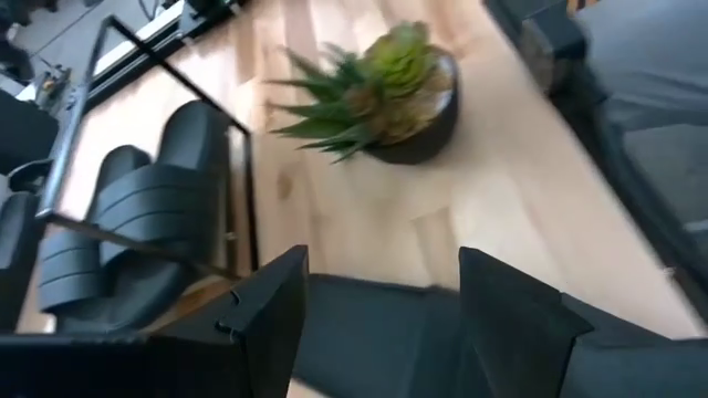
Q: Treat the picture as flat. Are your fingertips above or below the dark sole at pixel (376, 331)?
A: The fingertips appear above the dark sole at pixel (376, 331) in the picture.
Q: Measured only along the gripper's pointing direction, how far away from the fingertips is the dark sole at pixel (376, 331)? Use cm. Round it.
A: 11 centimeters ahead.
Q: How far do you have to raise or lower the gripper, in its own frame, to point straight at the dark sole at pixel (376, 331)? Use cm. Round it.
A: Move 11 centimeters down.
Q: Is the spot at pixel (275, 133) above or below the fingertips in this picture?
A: The spot at pixel (275, 133) appears above the fingertips in the picture.
